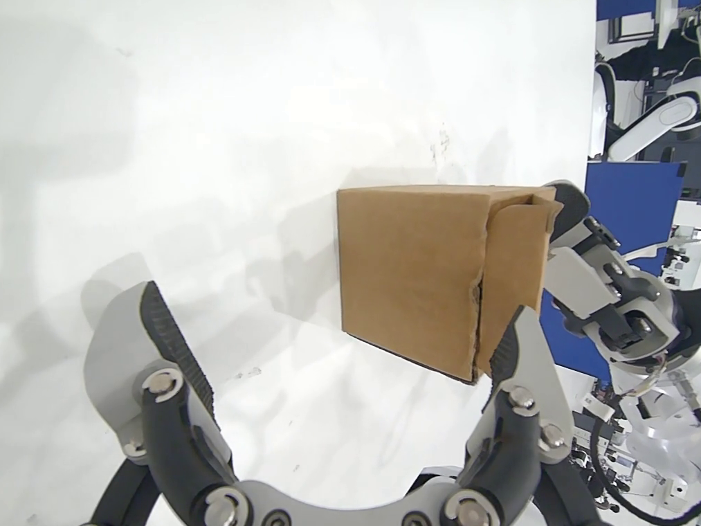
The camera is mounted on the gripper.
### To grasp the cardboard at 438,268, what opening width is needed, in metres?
My estimate is 0.097m.

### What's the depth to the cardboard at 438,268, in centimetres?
14.2cm from the camera.

